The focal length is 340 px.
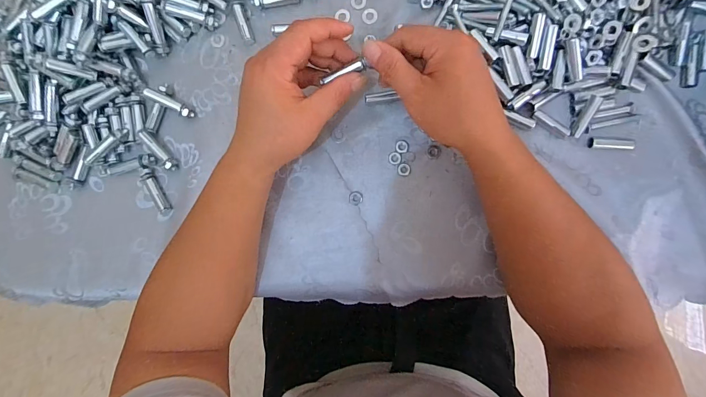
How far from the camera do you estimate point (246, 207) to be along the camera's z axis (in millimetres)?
308

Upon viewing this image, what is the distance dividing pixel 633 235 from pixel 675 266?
5.9 cm

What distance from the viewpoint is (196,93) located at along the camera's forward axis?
38.2cm

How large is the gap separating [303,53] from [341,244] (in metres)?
0.19

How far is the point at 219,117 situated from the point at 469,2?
289mm

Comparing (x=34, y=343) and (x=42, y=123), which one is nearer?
(x=42, y=123)

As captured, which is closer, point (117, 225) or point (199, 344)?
point (199, 344)

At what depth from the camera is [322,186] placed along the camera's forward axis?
0.37m

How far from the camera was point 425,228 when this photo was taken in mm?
360

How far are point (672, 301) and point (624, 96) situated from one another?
0.694 ft

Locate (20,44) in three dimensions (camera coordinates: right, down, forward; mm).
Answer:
(-346, -160, 360)

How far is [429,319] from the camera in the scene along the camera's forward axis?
544 mm

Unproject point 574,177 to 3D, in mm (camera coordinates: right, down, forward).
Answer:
(219, -21, 337)

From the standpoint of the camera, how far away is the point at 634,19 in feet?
1.05

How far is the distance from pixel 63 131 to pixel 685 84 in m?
0.64

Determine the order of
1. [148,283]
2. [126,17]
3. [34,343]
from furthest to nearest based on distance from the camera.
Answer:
[34,343] → [126,17] → [148,283]

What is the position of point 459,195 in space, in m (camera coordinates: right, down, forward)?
(0.112, -0.003, 0.357)

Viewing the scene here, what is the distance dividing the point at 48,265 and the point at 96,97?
20.1 cm

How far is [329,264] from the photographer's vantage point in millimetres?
370

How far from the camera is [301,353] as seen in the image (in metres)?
0.57

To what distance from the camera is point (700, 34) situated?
0.33m

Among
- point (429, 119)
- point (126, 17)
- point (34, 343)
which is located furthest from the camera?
point (34, 343)
